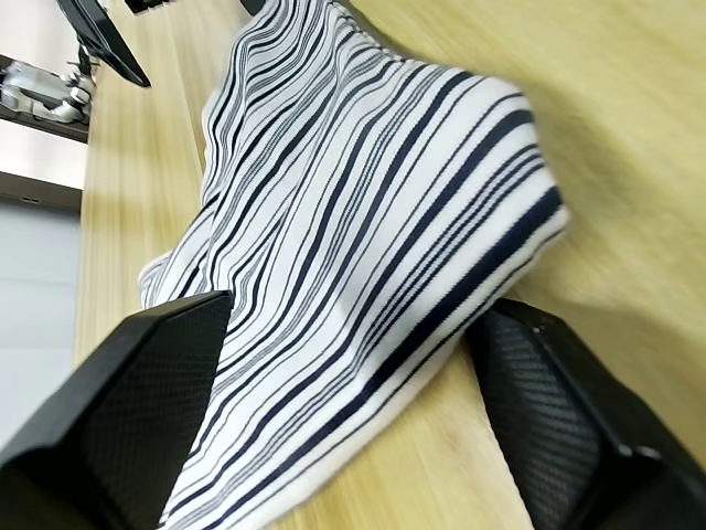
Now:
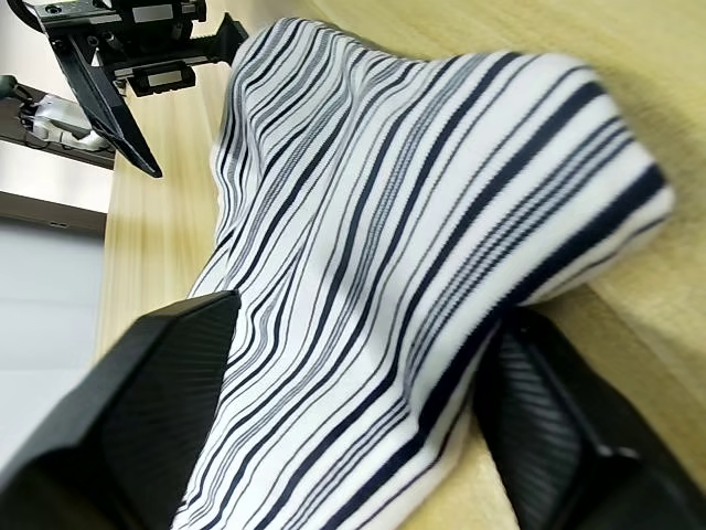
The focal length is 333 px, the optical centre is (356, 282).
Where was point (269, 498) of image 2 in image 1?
[241, 436]
